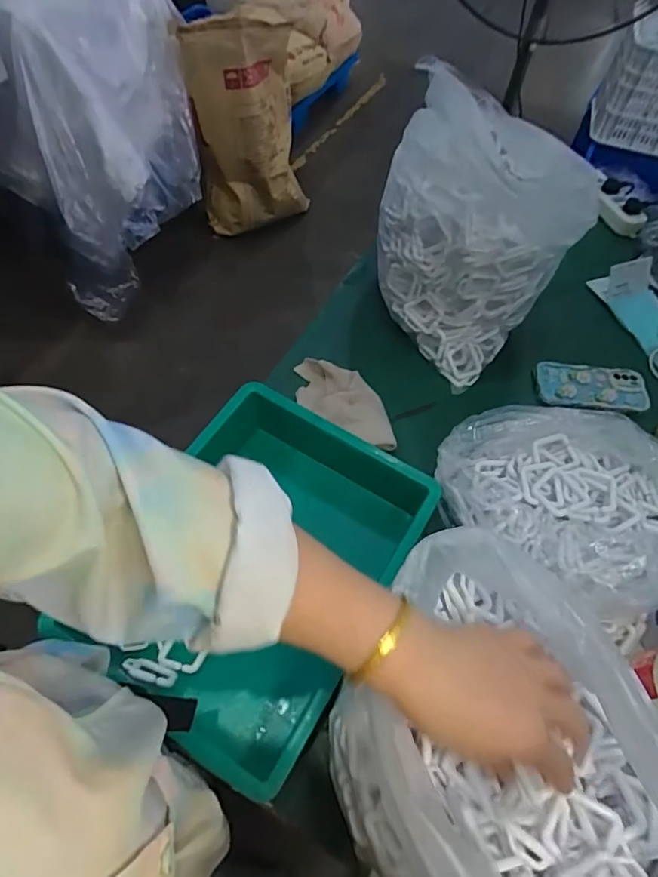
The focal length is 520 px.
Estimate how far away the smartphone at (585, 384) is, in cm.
75.7
